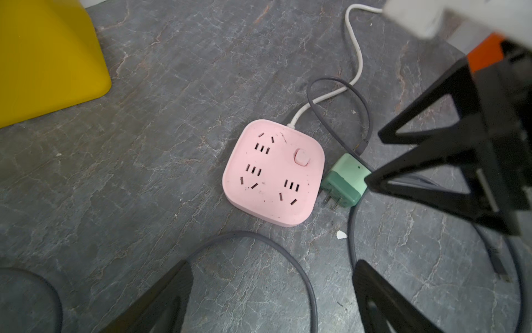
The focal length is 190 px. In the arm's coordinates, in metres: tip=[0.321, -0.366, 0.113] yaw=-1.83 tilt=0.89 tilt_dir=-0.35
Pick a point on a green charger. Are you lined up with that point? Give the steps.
Green charger: pixel (344, 185)
Spot straight below the gripper: (258, 261)
Gap right in the image: about 0.088 m
Gap up in the image: about 0.069 m
Image right, in the arm's axes = (cos(yaw), sin(yaw)) = (cos(-1.83), sin(-1.83)) = (-0.256, -0.967)
Image up, in the arm's axes = (-sin(yaw), cos(yaw)) = (0.967, -0.256)
Move = gap right * image right + gap up * image up = 0.088 * (-0.256, -0.967) + 0.069 * (0.967, -0.256) = (0.044, -0.103) m
New position = tip + move = (0.321, -0.366) + (0.044, -0.103) = (0.365, -0.469) m
Length of the move = sqrt(0.044^2 + (-0.103)^2) = 0.112 m
Lined up (within 0.02 m)? 0.112 >= 0.02, so no
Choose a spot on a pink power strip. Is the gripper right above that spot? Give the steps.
Pink power strip: pixel (274, 169)
Spot straight below the gripper: (258, 261)
Gap right in the image: about 0.012 m
Gap up in the image: about 0.082 m
Image right, in the arm's axes = (cos(yaw), sin(yaw)) = (cos(-1.83), sin(-1.83)) = (-0.256, -0.967)
Image up, in the arm's axes = (-sin(yaw), cos(yaw)) = (0.967, -0.256)
Move = gap right * image right + gap up * image up = 0.012 * (-0.256, -0.967) + 0.082 * (0.967, -0.256) = (0.076, -0.033) m
New position = tip + move = (0.321, -0.366) + (0.076, -0.033) = (0.397, -0.399) m
Length of the move = sqrt(0.076^2 + (-0.033)^2) = 0.083 m
Lined up (within 0.02 m)? 0.083 >= 0.02, so no
